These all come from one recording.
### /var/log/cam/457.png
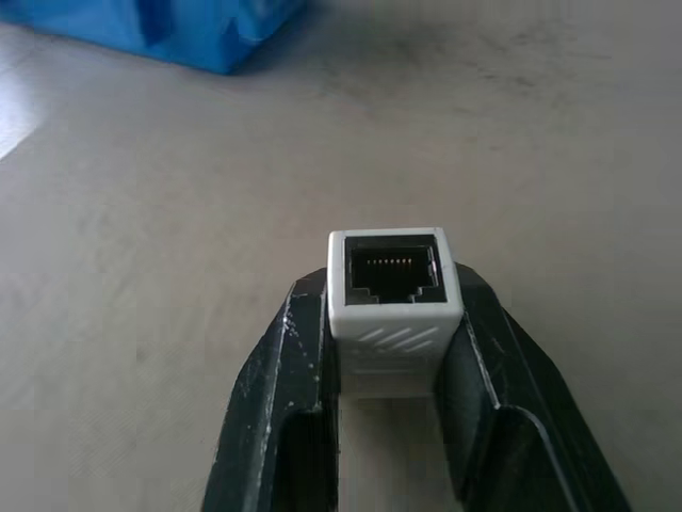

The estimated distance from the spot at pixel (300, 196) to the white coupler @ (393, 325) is seven centimetres.
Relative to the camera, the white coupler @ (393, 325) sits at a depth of seven centimetres.
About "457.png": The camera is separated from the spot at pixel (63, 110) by seventeen centimetres.
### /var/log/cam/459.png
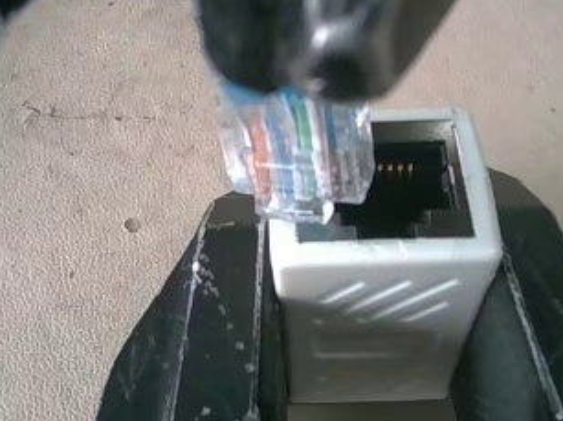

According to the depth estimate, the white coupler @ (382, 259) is seven centimetres from the camera.
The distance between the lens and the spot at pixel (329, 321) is eight centimetres.
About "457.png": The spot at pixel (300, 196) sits thirteen centimetres from the camera.
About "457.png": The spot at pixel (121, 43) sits seventeen centimetres from the camera.
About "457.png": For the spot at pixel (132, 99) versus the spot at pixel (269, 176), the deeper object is the spot at pixel (132, 99).
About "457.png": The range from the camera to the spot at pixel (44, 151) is fifteen centimetres.
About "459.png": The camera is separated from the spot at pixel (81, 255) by ten centimetres.
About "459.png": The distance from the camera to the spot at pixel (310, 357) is eight centimetres.
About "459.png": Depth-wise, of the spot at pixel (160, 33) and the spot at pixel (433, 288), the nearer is the spot at pixel (433, 288).
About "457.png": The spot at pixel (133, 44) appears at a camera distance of seventeen centimetres.
